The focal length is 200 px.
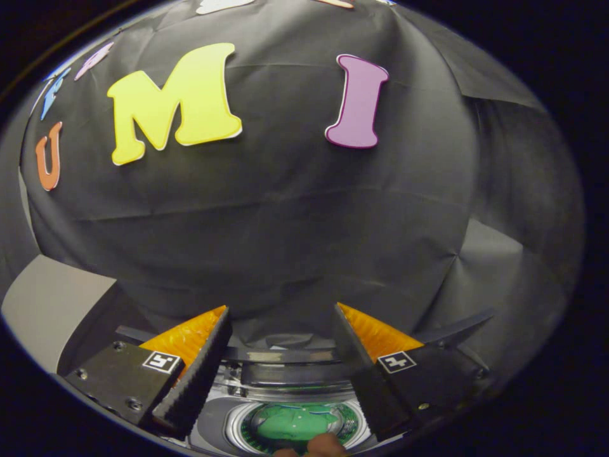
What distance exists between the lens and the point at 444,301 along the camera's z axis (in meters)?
0.479

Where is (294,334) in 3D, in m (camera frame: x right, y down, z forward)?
(-0.034, 0.561, 0.823)

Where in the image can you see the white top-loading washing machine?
(213, 425)

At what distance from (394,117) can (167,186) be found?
564 mm

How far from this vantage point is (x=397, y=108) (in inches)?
13.85

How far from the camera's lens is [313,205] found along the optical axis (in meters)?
0.482

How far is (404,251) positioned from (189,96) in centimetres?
69.2

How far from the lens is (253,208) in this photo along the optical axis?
46.5cm

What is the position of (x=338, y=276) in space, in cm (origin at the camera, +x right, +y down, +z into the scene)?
(10.6, 16.8, 60.9)

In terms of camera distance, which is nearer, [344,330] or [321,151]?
[344,330]

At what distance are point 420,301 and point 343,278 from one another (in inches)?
11.09

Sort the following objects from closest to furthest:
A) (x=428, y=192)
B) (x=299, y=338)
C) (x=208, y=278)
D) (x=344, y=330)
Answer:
(x=344, y=330)
(x=428, y=192)
(x=208, y=278)
(x=299, y=338)

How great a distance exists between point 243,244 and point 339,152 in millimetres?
355

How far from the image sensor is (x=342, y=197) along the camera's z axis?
1.571ft

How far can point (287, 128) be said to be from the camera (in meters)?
0.374

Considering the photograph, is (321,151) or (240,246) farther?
(240,246)

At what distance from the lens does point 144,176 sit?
0.370m

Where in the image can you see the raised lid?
(295, 374)

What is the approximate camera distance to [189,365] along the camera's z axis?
5.8 cm
